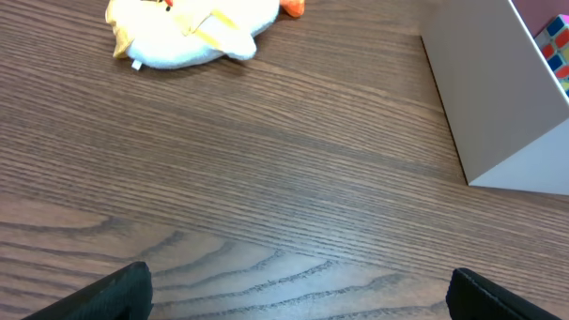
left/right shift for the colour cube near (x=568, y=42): 0.265 meters to the right.
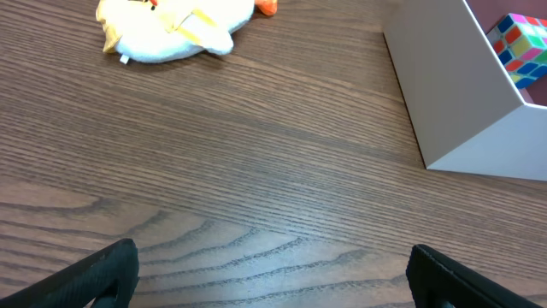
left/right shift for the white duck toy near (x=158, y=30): 0.090 meters to the left.
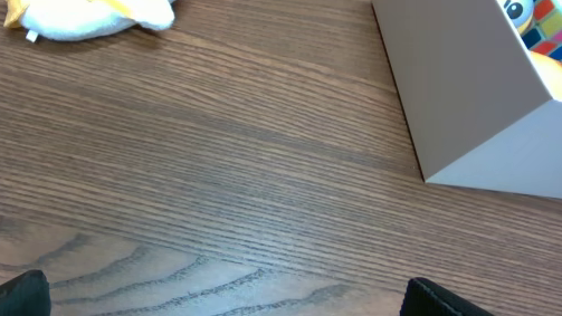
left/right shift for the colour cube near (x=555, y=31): 0.269 meters to the right.
